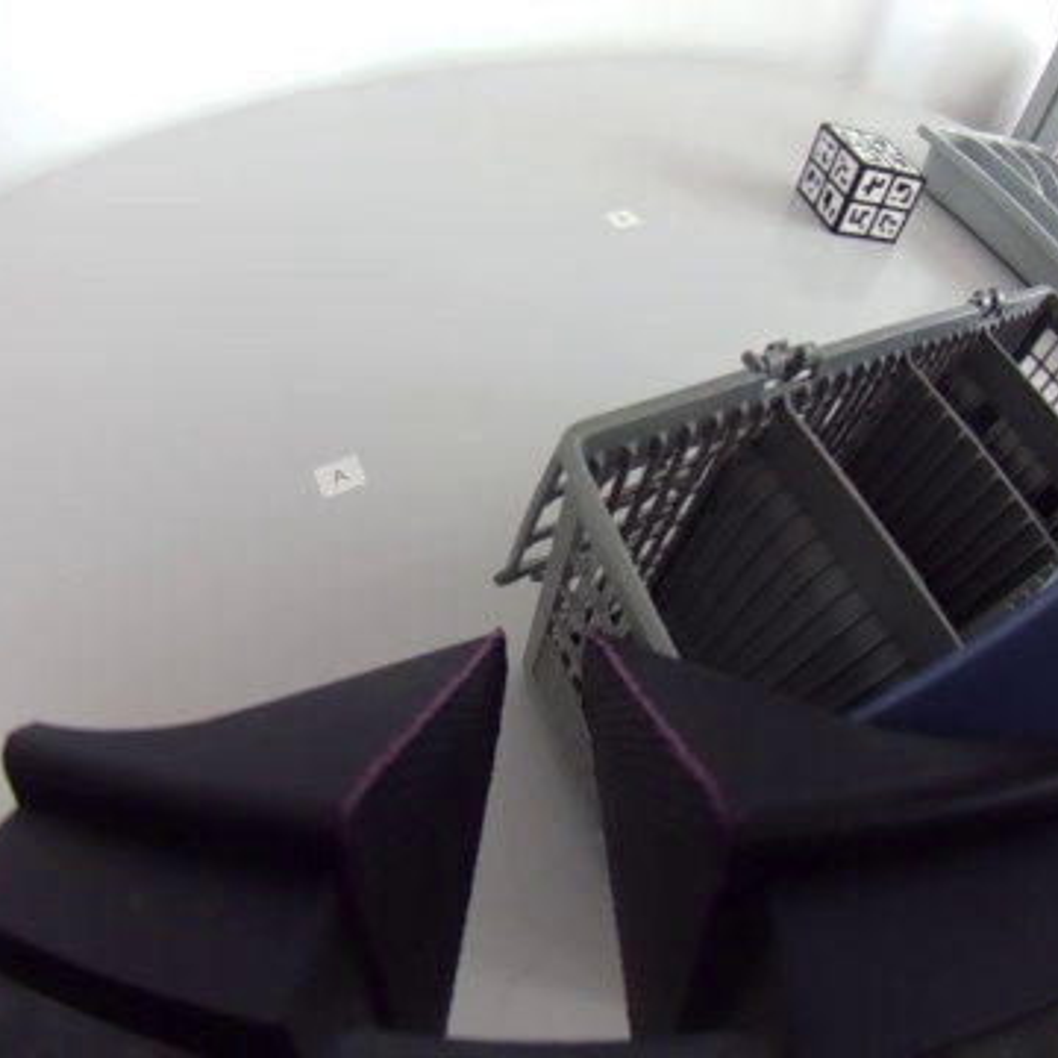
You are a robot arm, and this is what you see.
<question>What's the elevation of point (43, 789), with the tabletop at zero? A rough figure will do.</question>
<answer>Its height is 159 mm.</answer>
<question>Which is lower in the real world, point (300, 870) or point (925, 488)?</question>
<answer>Point (925, 488) is lower.</answer>
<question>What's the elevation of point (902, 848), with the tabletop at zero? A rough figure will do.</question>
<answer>Its height is 166 mm.</answer>
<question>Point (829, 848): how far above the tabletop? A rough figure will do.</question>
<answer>It's 166 mm up.</answer>
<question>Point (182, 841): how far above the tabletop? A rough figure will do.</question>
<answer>It's 161 mm up.</answer>
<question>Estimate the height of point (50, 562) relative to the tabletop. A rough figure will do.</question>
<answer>Its height is 0 mm.</answer>
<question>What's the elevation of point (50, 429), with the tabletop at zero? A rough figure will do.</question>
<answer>It's 0 mm up.</answer>
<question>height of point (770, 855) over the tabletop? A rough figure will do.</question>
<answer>Its height is 166 mm.</answer>
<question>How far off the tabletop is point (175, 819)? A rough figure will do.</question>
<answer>It's 162 mm up.</answer>
